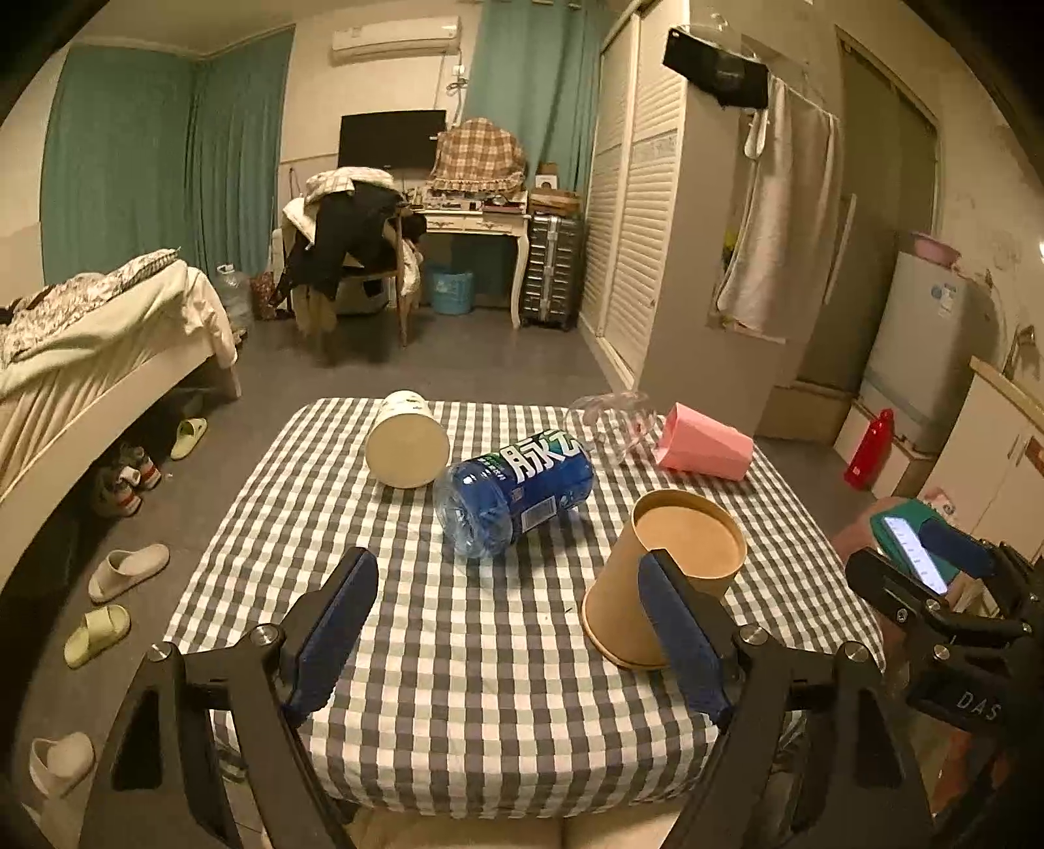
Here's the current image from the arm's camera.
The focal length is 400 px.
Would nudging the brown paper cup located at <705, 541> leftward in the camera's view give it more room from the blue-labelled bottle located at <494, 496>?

no

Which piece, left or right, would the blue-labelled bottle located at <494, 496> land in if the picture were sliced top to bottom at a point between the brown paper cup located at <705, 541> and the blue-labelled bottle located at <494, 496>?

left

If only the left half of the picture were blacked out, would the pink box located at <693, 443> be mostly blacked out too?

no

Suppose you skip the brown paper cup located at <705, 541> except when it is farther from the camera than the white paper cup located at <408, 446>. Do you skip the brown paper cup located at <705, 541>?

yes

